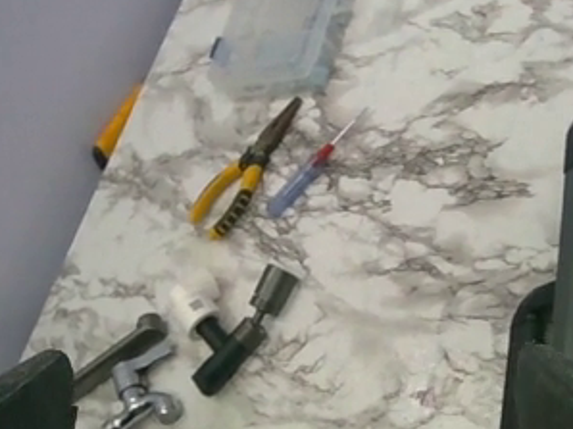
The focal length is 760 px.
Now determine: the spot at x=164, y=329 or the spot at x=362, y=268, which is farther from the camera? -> spot at x=164, y=329
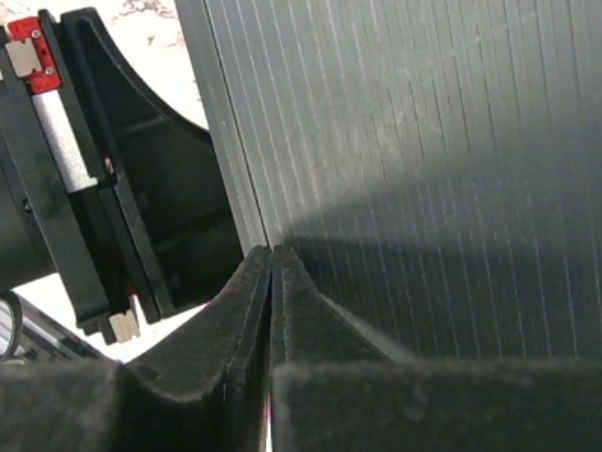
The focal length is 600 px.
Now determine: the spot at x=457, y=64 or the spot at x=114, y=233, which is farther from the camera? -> spot at x=114, y=233
